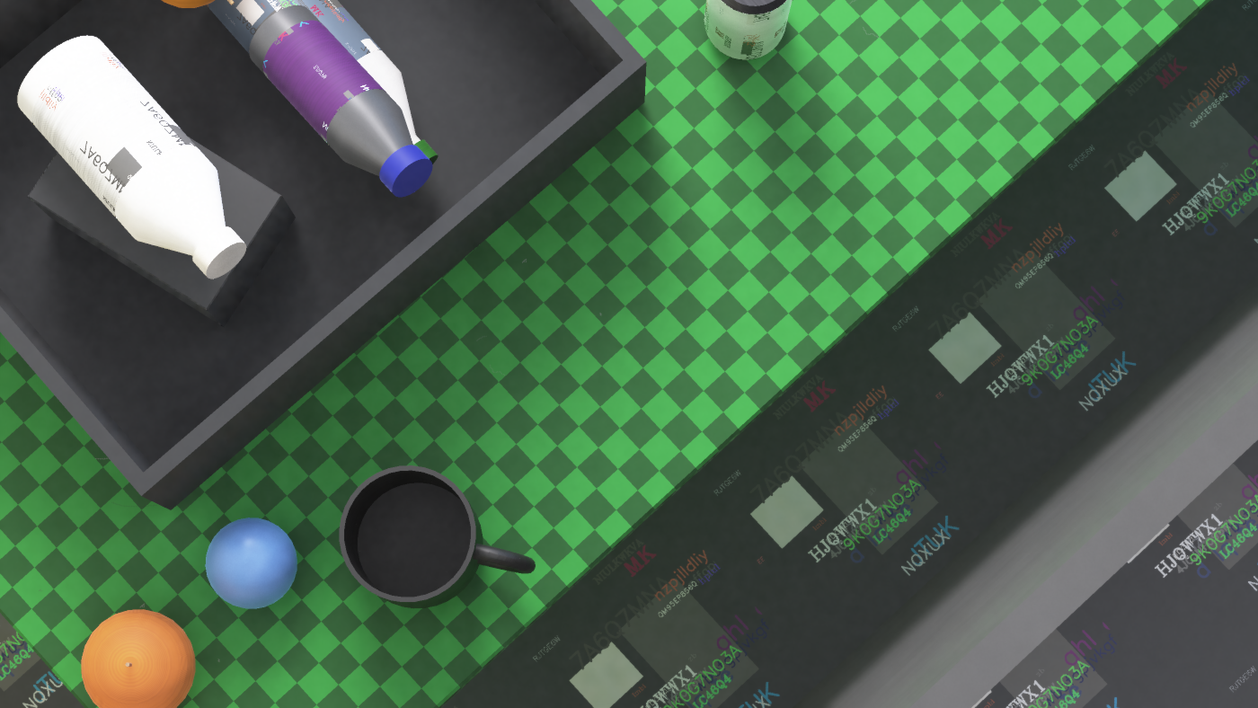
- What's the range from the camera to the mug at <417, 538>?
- 1.91 meters
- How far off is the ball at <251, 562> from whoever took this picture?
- 1.85 meters
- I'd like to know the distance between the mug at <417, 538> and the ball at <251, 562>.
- 0.11 meters
